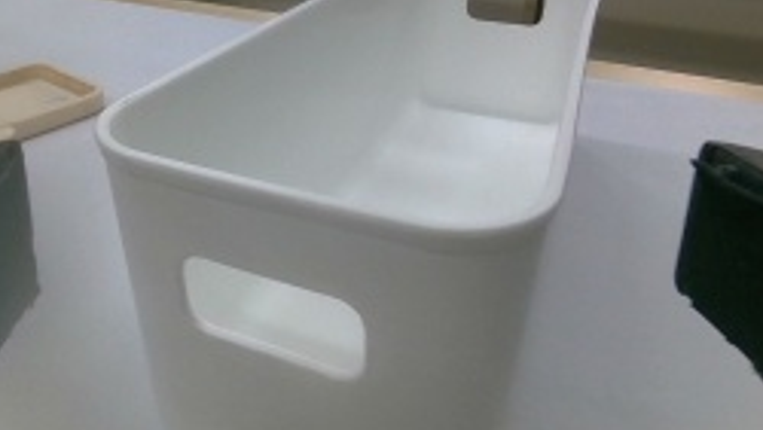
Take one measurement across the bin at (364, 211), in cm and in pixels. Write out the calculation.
True span ≈ 8.8 cm
Edges: (101, 152), (544, 242)
Span in pixels = √((544 − 101)² + (242 − 152)²) = 452 px
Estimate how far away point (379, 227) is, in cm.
11.3
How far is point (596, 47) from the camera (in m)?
1.478
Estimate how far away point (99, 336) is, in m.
0.220
